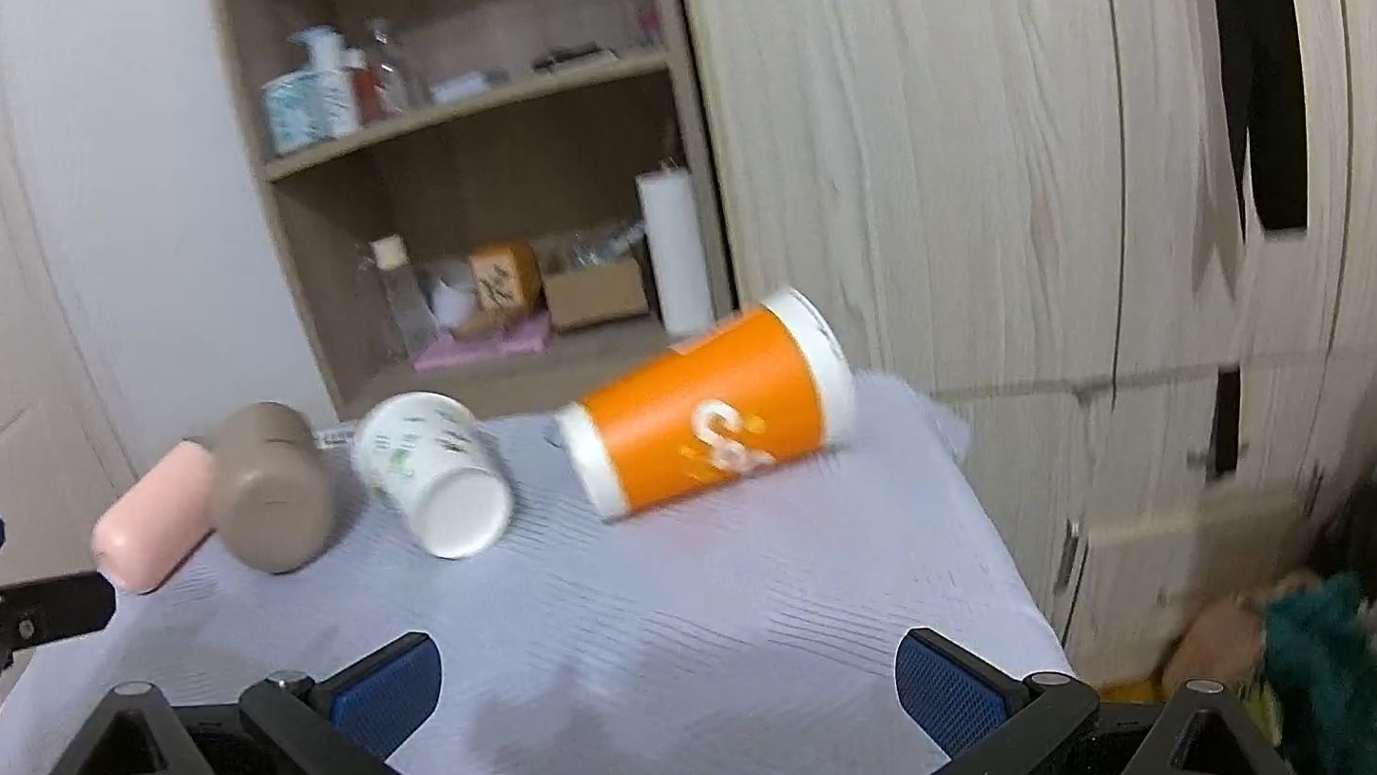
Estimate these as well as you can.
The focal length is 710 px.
Give me the longest visible dimension of the orange paper cup. Give it in m. Answer in JSON.
=> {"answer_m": 0.140}
Tell me the distance between the orange paper cup seen at (761, 391) and the paper towel roll seen at (666, 193). Give it in m. Answer in JSON.
=> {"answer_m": 0.447}
Before I pick it up, is the orange paper cup wider than 0.05 m? Answer in JSON.
=> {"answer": true}
